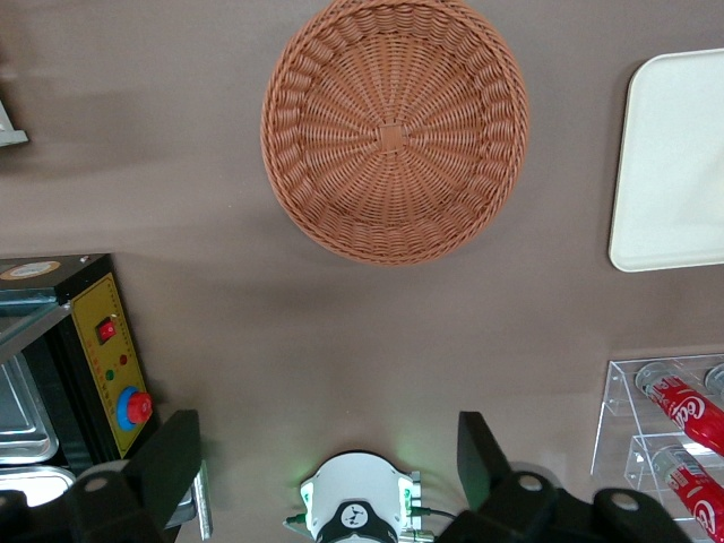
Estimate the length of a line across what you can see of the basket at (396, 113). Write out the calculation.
True span ≈ 28.8 cm
Edges: (261, 132), (526, 132)
Span in pixels = 526 - 261 = 265 px
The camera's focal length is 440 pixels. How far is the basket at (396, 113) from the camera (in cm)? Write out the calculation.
Distance from the camera = focal length × true span / span in pixels = 440 × 28.8 / 265 = 47.8 cm
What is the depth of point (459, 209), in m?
0.54
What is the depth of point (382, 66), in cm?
49.0
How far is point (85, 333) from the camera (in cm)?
51.1
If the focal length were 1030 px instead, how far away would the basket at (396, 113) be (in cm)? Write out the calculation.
Distance from the camera = focal length × true span / span in pixels = 1030 × 28.8 / 265 = 111.9 cm
